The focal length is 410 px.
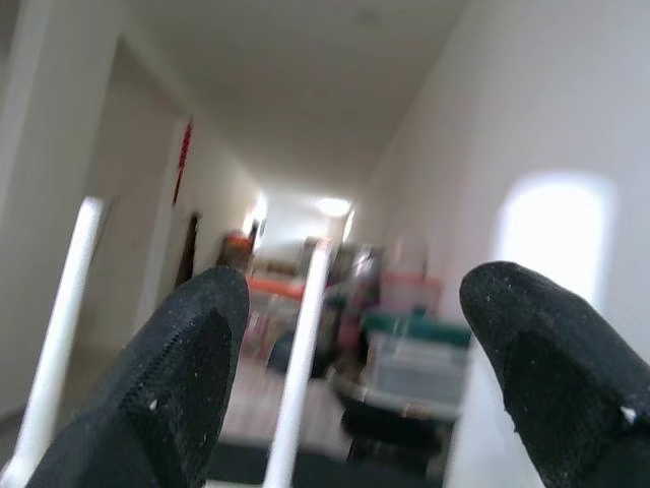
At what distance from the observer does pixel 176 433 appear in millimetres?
62

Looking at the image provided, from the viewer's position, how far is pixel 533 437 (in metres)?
0.071

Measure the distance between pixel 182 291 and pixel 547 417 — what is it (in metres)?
0.067

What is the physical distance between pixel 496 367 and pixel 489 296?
0.048 feet

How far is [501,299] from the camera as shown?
8.4cm

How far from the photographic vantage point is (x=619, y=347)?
6.4 cm

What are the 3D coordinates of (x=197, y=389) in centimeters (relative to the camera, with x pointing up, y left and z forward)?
(-2.4, 2.1, 6.8)

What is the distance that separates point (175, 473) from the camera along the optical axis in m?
0.064

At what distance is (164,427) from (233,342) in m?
0.024

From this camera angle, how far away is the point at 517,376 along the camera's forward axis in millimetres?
76

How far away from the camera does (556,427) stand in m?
0.066

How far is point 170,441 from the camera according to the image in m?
0.061

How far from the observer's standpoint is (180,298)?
0.244 feet

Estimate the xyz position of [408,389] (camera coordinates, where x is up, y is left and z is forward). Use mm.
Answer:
(-316, -177, 881)

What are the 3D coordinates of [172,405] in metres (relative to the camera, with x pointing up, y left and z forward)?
(-0.024, 0.022, 0.061)
